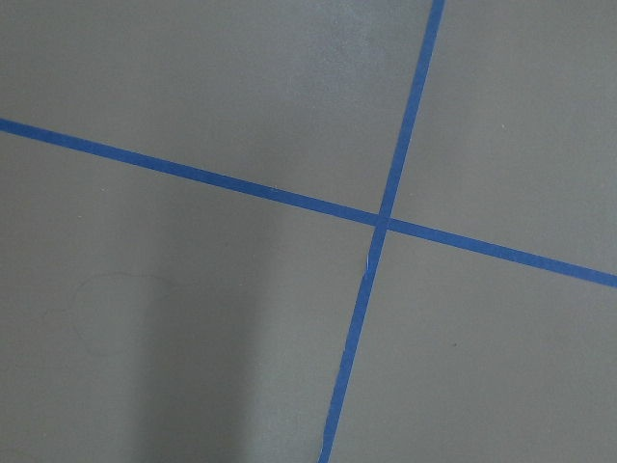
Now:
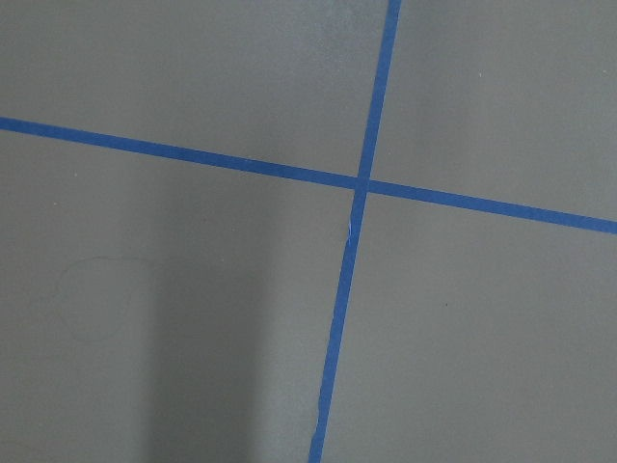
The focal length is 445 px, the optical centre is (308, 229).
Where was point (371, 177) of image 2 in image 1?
[392, 216]
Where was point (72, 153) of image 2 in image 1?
[100, 169]
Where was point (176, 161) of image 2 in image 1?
[203, 185]
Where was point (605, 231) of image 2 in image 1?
[611, 285]
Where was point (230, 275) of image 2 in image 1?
[247, 300]
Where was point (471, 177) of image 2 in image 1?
[488, 223]
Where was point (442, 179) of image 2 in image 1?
[459, 223]
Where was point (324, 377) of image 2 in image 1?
[331, 407]
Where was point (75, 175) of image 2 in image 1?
[102, 190]
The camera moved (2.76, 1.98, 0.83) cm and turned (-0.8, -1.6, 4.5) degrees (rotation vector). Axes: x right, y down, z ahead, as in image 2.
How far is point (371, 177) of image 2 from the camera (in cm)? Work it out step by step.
Same point in image 1: (392, 216)
Lens distortion: small
Corrected for the turn = (392, 216) rotated by (0.8, 1.6, -4.5) degrees = (403, 203)
Disparity in x = 403 - 371 = 32 px
Pixels from centre = 403 - 308 = 95 px
Depth = (focal length · move right - pixels from centre · move ahead) / disparity = (445 · 2.76 - 95 · 0.83) / 32 = (1228.2 - 78.85) / 32 = 1149.35 / 32 = 35.9 cm
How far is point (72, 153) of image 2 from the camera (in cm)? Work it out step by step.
Same point in image 1: (100, 169)
Lens distortion: small
Corrected for the turn = (100, 169) rotated by (0.8, 1.6, -4.5) degrees = (110, 179)
Disparity in x = 110 - 72 = 38 px
Pixels from centre = 110 - 308 = -198 px
Depth = (focal length · move right - pixels from centre · move ahead) / disparity = (445 · 2.76 - (-198) · 0.83) / 38 = (1228.2 - (-164.34)) / 38 = 1392.54 / 38 = 36.6 cm
